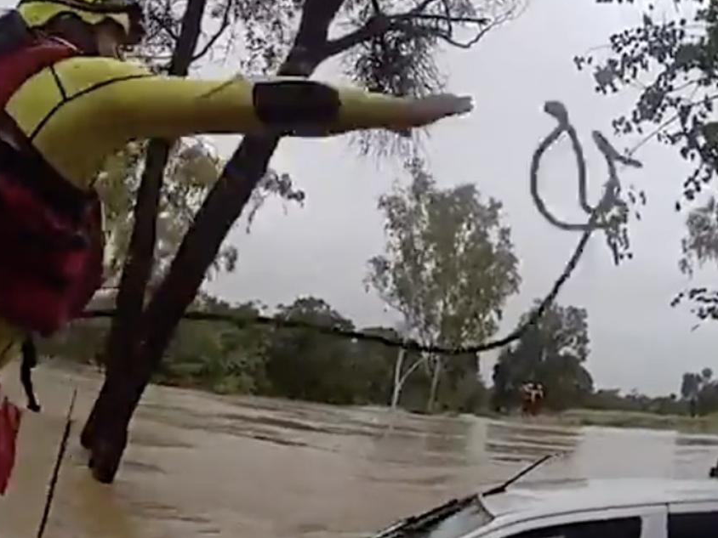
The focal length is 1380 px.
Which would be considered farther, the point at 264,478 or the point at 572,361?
the point at 264,478

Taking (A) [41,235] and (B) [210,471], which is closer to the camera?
(A) [41,235]

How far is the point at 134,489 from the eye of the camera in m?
4.29

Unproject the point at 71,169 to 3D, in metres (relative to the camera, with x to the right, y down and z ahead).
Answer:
(-0.21, -0.07, 1.01)

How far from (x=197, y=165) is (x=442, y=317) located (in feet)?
2.85

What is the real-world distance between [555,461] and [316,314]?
1.05m

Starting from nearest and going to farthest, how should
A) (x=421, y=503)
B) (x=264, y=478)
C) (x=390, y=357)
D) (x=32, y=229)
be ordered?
1. (x=32, y=229)
2. (x=390, y=357)
3. (x=421, y=503)
4. (x=264, y=478)

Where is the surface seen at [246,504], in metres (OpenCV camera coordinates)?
(-0.37, 0.77, 4.47)

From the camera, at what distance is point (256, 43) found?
12.7 feet

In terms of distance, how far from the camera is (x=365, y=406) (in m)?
4.10

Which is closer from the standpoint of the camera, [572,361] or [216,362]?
[572,361]

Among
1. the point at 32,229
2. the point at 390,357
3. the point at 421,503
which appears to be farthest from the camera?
the point at 421,503

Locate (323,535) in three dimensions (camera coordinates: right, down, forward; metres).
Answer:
(-0.09, 0.70, 3.62)

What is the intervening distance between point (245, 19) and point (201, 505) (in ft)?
5.10

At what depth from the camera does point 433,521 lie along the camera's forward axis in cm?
220

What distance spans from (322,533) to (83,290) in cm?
264

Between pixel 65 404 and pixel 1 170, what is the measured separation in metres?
1.36

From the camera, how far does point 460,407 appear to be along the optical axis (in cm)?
391

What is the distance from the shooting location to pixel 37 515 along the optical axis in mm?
2281

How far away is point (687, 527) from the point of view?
2.02 metres

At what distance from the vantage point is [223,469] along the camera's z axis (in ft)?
16.4

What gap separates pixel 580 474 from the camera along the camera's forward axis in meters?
2.70

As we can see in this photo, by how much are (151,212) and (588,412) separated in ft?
4.53
